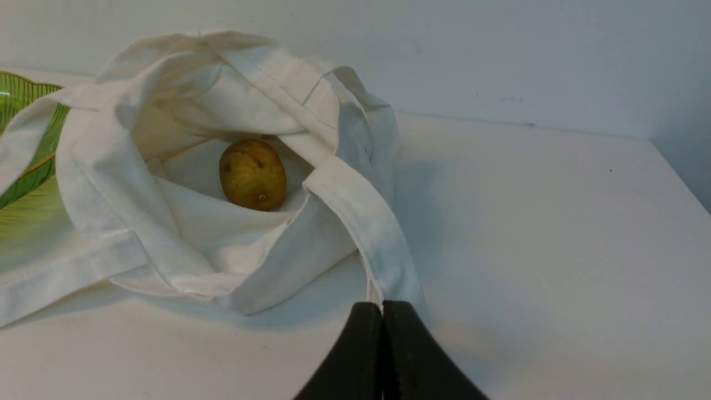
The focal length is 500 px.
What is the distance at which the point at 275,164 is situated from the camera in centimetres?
38.0

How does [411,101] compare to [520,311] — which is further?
[411,101]

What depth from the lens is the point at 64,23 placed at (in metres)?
0.60

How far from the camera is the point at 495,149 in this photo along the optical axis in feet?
1.87

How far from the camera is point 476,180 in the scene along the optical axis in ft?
1.65

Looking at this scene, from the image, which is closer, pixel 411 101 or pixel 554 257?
pixel 554 257

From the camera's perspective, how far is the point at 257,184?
371mm

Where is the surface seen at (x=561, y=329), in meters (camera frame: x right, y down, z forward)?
(0.131, 0.081, 0.339)

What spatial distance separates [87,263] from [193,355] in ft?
0.28

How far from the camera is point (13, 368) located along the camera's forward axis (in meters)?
0.27

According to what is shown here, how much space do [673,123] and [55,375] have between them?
0.64m

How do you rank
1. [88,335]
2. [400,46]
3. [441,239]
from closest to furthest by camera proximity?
[88,335] < [441,239] < [400,46]

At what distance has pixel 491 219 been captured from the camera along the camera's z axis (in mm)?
445

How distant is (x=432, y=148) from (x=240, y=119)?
25.3 centimetres

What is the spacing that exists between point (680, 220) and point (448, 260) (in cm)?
24.6

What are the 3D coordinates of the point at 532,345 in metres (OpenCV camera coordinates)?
(0.107, 0.088, 0.325)

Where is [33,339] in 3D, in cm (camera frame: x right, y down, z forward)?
(-19.1, 7.5, 29.0)

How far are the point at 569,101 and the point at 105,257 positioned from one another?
0.51 metres

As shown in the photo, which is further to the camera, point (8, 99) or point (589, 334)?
point (8, 99)

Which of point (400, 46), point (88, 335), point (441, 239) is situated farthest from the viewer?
point (400, 46)

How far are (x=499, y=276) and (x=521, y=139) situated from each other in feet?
0.88

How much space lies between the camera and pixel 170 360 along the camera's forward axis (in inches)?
11.24

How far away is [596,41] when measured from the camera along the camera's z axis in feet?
1.78
